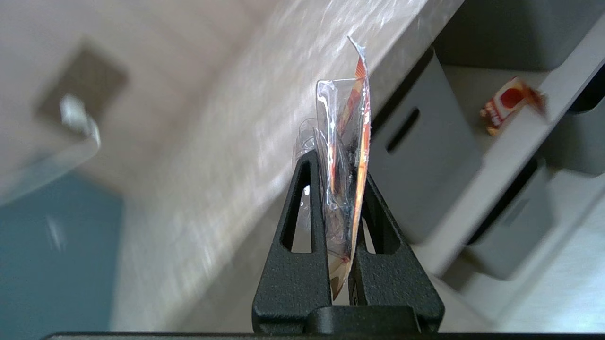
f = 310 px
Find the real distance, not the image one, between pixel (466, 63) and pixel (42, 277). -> 36.7 in
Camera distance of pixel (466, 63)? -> 30.3 in
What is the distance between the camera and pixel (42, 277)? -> 15.8 in
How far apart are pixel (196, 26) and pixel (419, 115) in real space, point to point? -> 19.6 in
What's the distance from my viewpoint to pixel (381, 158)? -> 17.5 in
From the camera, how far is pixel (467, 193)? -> 23.7 in
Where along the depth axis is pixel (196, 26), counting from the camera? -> 25.8 in
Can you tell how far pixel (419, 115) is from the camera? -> 18.2 in
